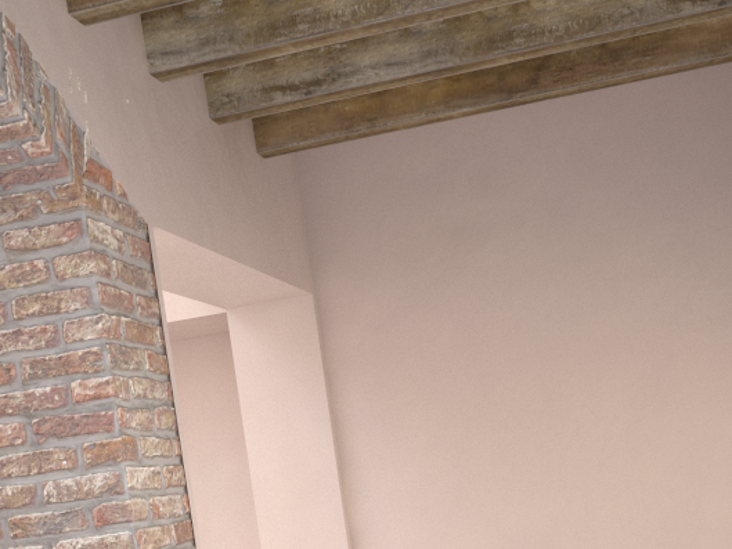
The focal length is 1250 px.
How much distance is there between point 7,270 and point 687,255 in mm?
2919

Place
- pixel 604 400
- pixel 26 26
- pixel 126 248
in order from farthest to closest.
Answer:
1. pixel 604 400
2. pixel 126 248
3. pixel 26 26

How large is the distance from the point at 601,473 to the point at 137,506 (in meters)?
2.54

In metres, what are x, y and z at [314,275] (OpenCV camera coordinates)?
(-0.22, 0.01, 5.49)

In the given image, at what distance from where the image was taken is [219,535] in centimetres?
614

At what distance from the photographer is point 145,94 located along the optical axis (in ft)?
12.5

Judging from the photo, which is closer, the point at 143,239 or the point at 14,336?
the point at 14,336

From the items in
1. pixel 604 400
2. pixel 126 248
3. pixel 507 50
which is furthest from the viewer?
pixel 604 400

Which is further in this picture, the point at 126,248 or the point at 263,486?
the point at 263,486

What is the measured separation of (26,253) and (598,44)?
91.7 inches

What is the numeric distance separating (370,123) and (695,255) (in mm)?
1415

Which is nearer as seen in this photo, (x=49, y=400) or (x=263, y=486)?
(x=49, y=400)

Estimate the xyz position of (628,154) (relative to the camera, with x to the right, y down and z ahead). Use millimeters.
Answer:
(1049, -458, 5275)

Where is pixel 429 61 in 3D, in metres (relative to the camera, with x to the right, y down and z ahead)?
(0.20, -0.65, 4.27)

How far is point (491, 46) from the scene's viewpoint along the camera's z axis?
4.23 m

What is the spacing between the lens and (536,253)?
17.4ft

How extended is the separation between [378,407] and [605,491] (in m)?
1.02

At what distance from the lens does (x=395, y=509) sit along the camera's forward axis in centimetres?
529

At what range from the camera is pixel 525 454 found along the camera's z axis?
5.21m

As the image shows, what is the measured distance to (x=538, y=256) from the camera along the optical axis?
5.30 metres

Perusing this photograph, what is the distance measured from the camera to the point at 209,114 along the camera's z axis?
440 centimetres

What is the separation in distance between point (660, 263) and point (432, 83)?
120 cm

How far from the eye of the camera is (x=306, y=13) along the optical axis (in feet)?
12.5
